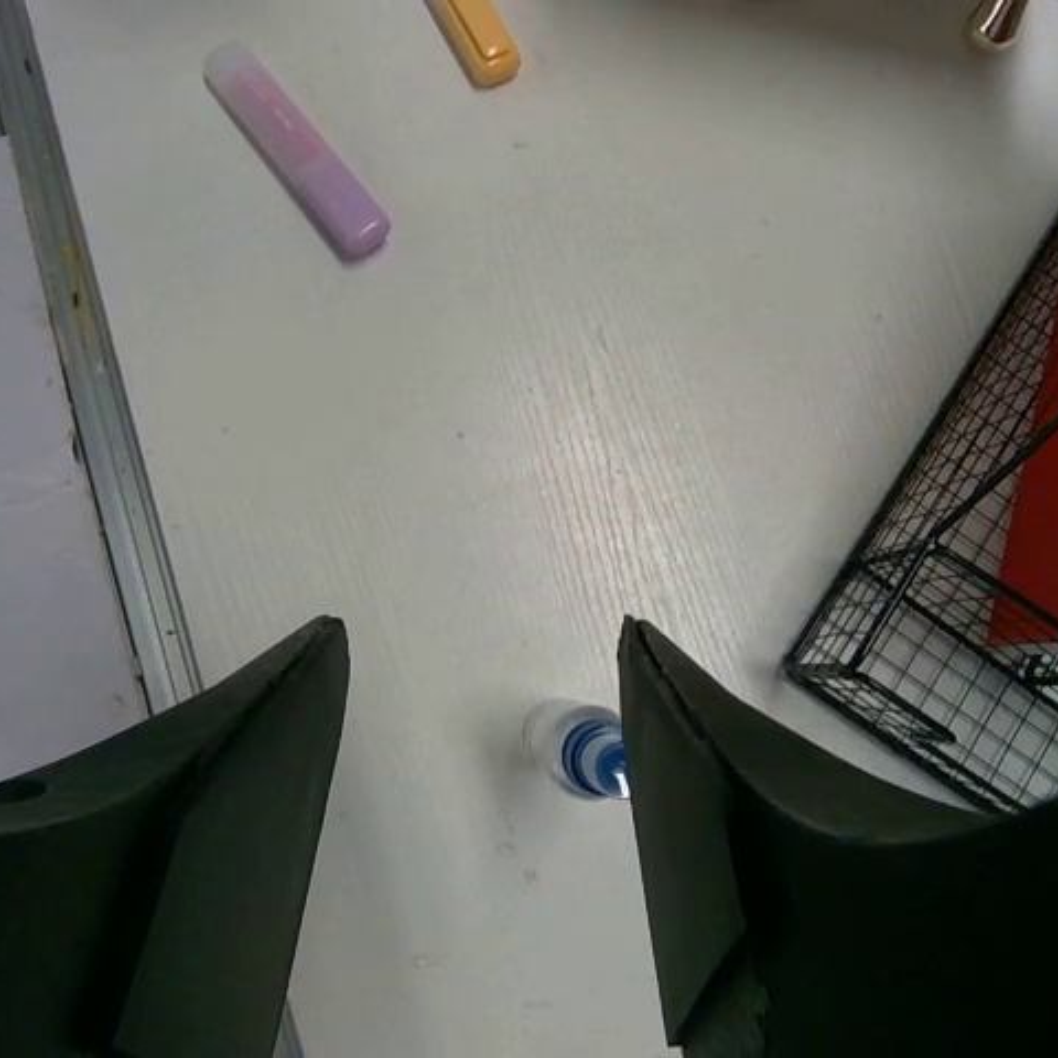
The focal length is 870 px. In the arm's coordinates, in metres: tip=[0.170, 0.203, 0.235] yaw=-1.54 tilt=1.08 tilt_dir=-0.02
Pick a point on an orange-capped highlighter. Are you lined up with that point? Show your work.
Orange-capped highlighter: pixel (481, 42)
Going straight down, the gripper lands at: (454, 680)
Gap right in the picture ≈ 0.005 m
Gap up in the picture ≈ 0.291 m
Picture right, in the arm's axes = (cos(yaw), sin(yaw)) = (cos(-1.54), sin(-1.54)) = (0.031, -1.000)
Picture up, in the arm's axes = (-sin(yaw), cos(yaw)) = (1.000, 0.031)
Move = gap right * picture right + gap up * picture up = 0.005 * (0.031, -1.000) + 0.291 * (1.000, 0.031) = (0.291, 0.004) m
Target = tip + move = (0.170, 0.203) + (0.291, 0.004) = (0.461, 0.207) m
Distance to move = sqrt(0.291^2 + 0.004^2) = 0.291 m
Lined up (within 0.02 m)? 0.291 >= 0.02, so no
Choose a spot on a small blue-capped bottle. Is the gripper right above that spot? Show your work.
Small blue-capped bottle: pixel (574, 743)
Going straight down, the gripper lands at: (454, 680)
Gap right in the picture ≈ 0.034 m
Gap up in the picture ≈ -0.022 m
Picture right, in the arm's axes = (cos(yaw), sin(yaw)) = (cos(-1.54), sin(-1.54)) = (0.031, -1.000)
Picture up, in the arm's axes = (-sin(yaw), cos(yaw)) = (1.000, 0.031)
Move = gap right * picture right + gap up * picture up = 0.034 * (0.031, -1.000) + (-0.022) * (1.000, 0.031) = (-0.021, -0.035) m
Target = tip + move = (0.170, 0.203) + (-0.021, -0.035) = (0.149, 0.168) m
Distance to move = sqrt((-0.021)^2 + (-0.035)^2) = 0.041 m
Lined up (within 0.02 m)? 0.041 >= 0.02, so no
